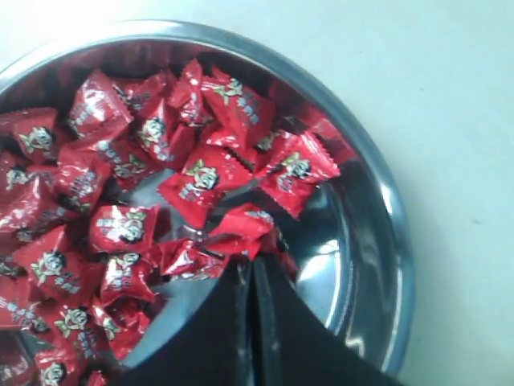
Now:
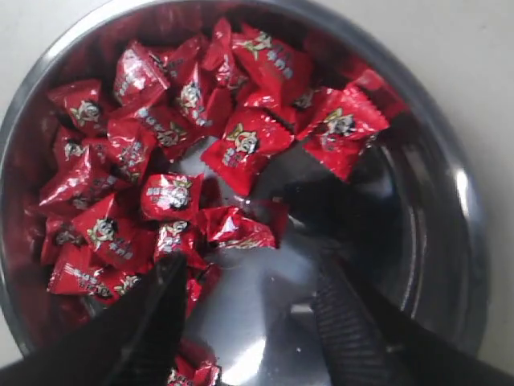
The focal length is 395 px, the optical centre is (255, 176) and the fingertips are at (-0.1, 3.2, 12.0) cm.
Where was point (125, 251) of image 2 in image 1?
[72, 285]
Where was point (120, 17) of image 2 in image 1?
[87, 47]
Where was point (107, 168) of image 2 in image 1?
[54, 197]
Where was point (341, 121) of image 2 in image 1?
[298, 165]
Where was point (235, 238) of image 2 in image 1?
[189, 272]
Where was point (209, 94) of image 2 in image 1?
[173, 130]
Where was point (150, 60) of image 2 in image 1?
[114, 92]
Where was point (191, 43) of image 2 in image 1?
[158, 78]
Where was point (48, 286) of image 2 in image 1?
out of view
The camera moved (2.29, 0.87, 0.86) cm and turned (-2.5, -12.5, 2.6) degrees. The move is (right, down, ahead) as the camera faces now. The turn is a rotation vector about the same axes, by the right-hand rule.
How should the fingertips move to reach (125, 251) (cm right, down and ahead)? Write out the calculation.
Match in image 1: (72, 285)
Lens distortion: small
Without the rotation = (72, 285) rotated by (2.5, 12.5, -2.6) degrees = (174, 265)
Shift in x = 174 - 125 = 49 px
Pixels from centre = 174 - 255 = -81 px
Depth = (focal length * move right - pixels from centre * move ahead) / shift = (395 * 2.29 - (-81) * 0.86) / 49 = (904.55 - (-69.66)) / 49 = 974.21 / 49 = 19.9 cm
Right of the camera = (x - centre x) * depth / focal length = (125 - 255) * 19.9 / 395 = -6.5 cm
Down from the camera = (y - centre y) * depth / focal length = (251 - 176) * 19.9 / 395 = 3.8 cm
Offset = (right, down, depth) - fingertips = (-6.5, 3.8, 19.9) - (-0.1, 3.2, 12.0) = (-6.4, 0.6, 7.9) cm
Would the fingertips close on that exact spot? no
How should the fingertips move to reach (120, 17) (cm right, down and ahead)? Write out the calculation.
Match in image 1: (87, 47)
Lens distortion: small
Without the rotation = (87, 47) rotated by (2.5, 12.5, -2.6) degrees = (174, 42)
Shift in x = 174 - 120 = 54 px
Pixels from centre = 174 - 255 = -81 px
Depth = (focal length * move right - pixels from centre * move ahead) / shift = (395 * 2.29 - (-81) * 0.86) / 54 = (904.55 - (-69.66)) / 54 = 974.21 / 54 = 18.0 cm
Right of the camera = (x - centre x) * depth / focal length = (120 - 255) * 18.0 / 395 = -6.2 cm
Down from the camera = (y - centre y) * depth / focal length = (17 - 176) * 18.0 / 395 = -7.2 cm
Offset = (right, down, depth) - fingertips = (-6.2, -7.2, 18.0) - (-0.1, 3.2, 12.0) = (-6.1, -10.4, 6.0) cm
Would the fingertips close on that exact spot? no
